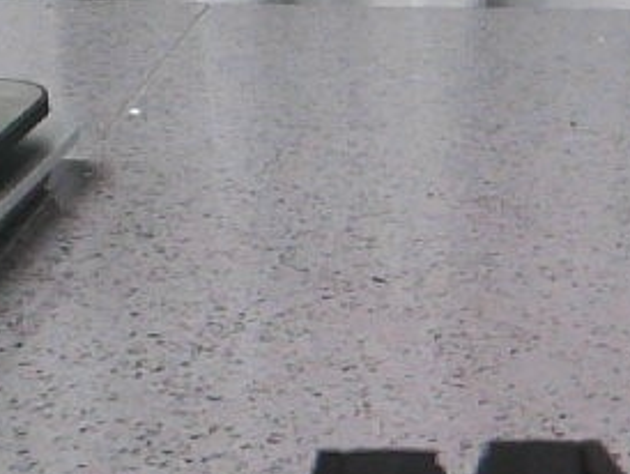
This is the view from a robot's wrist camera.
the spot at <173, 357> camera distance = 12.7in.
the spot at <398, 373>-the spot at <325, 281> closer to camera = The spot at <398, 373>.
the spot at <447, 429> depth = 11.2in.
